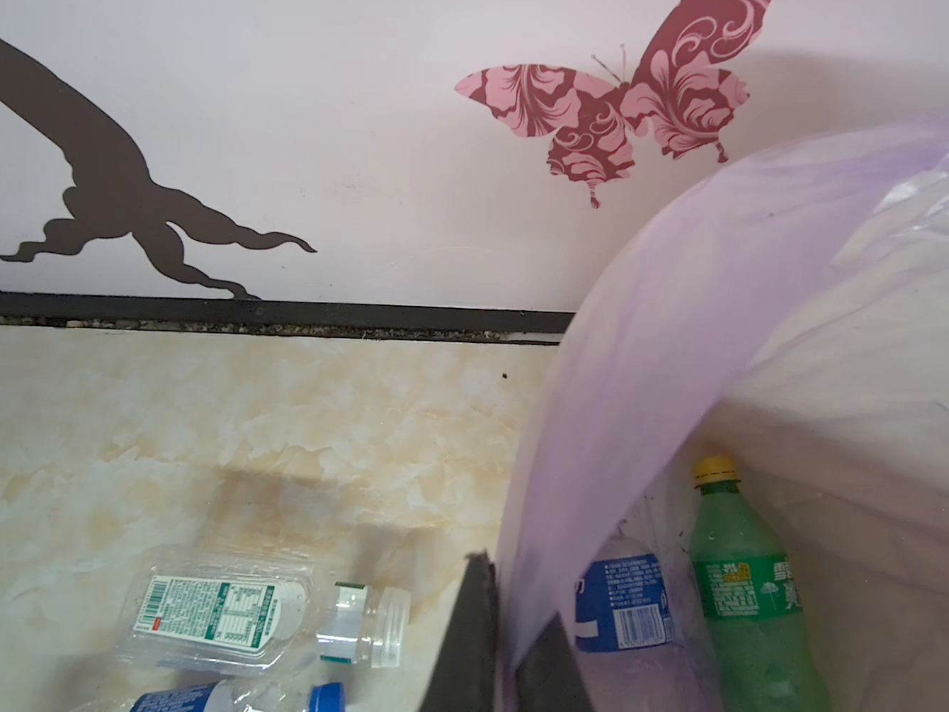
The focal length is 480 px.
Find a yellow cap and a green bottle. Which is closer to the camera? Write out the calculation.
Yellow cap: at (714, 470), depth ≈ 31.8 cm
Green bottle: at (775, 697), depth ≈ 26.1 cm
Depths: 26.1 < 31.8
Closer to the camera: green bottle
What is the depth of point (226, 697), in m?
0.27
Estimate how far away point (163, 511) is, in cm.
34.6
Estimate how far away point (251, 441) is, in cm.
37.2
